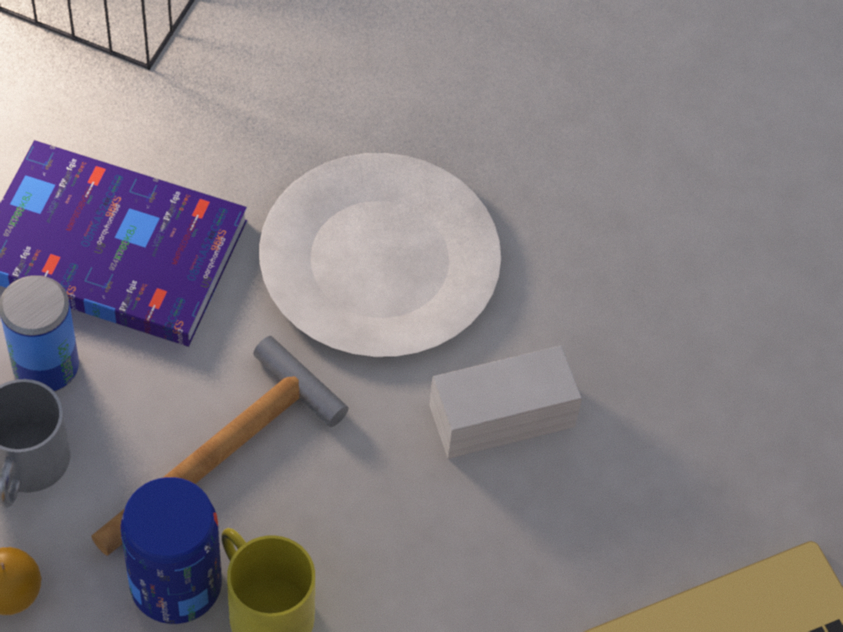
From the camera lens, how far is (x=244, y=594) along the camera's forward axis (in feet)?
6.717

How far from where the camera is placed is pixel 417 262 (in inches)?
88.49

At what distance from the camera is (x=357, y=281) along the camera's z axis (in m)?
2.232

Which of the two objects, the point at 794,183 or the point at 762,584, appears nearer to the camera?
the point at 762,584

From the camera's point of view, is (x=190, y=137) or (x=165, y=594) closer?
(x=165, y=594)

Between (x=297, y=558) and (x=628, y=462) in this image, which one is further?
(x=628, y=462)

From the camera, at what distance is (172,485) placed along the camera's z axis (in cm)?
194.3

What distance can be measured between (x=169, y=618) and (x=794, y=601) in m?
0.590

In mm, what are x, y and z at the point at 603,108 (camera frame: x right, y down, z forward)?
(198, -226, 2366)

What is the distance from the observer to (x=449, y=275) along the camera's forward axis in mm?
2240

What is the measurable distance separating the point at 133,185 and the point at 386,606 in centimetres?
52.7

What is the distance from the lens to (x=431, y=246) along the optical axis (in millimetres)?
2258

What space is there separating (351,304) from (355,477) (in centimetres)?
19.5

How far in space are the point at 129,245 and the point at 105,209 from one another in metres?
0.051

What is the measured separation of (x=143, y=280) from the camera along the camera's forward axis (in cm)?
219.4

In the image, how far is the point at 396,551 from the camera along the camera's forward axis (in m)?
2.082

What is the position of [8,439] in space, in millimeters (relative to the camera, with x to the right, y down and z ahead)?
(-402, 121, 2118)
